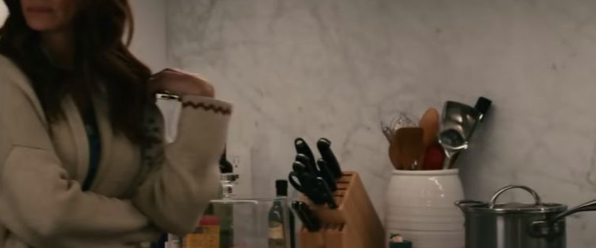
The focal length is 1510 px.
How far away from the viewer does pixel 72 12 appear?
293cm

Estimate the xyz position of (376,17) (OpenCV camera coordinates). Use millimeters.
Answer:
(198, -270, 3814)

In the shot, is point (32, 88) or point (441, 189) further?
point (441, 189)

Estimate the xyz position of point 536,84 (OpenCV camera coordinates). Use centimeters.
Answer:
(58, -10, 368)

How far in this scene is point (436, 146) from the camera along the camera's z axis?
3675 millimetres

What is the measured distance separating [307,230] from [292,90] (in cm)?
44

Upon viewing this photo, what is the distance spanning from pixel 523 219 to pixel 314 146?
0.71 meters

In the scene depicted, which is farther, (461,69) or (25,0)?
(461,69)

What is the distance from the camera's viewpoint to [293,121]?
3.91 metres

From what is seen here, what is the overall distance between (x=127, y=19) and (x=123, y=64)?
0.46 feet

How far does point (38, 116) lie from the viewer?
110 inches

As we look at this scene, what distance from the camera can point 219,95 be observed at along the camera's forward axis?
157 inches

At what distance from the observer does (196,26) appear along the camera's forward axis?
4.01 meters

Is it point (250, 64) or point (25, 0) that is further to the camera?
point (250, 64)

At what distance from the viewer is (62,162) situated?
2866mm

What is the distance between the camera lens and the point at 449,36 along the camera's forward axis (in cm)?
375

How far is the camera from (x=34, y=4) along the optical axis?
9.51ft

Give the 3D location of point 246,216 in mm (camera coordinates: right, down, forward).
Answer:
(-131, 237, 3860)

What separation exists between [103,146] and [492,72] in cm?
120

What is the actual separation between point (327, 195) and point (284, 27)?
535mm

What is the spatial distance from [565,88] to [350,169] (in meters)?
0.58
